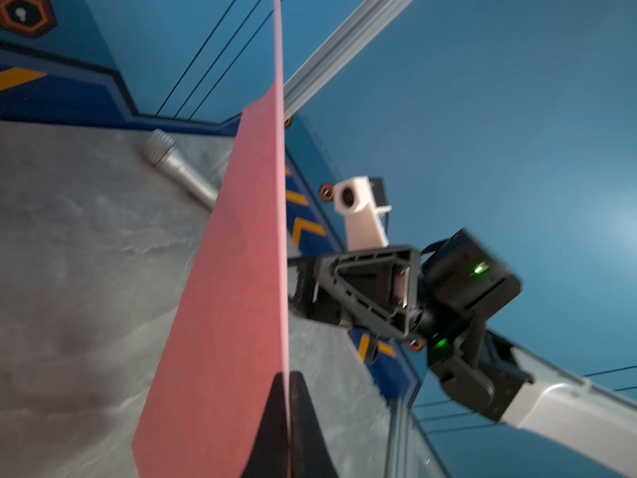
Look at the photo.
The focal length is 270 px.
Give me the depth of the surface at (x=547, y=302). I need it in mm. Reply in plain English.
Along the camera's viewing axis, the surface at (x=547, y=302) is 568 mm out.
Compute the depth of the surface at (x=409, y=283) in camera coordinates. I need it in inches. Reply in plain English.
The range from the camera to the surface at (x=409, y=283) is 8.3 in.
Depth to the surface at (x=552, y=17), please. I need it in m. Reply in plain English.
Measured from the camera, the surface at (x=552, y=17) is 0.467 m away.
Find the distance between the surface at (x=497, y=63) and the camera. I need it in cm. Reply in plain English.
Looking through the camera, the surface at (x=497, y=63) is about 50.1 cm away.
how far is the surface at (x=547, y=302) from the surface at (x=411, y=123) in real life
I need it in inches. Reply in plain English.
The vector from the surface at (x=411, y=123) to the surface at (x=547, y=302) has a length of 16.5 in.
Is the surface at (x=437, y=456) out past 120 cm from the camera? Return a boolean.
False
